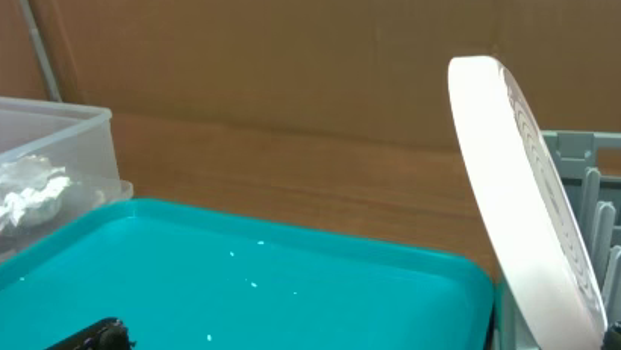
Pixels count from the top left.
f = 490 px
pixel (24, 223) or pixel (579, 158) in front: pixel (579, 158)
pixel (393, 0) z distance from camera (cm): 59.0
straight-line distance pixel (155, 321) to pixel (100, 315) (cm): 4.9
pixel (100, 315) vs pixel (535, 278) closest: pixel (535, 278)
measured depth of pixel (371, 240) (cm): 46.5
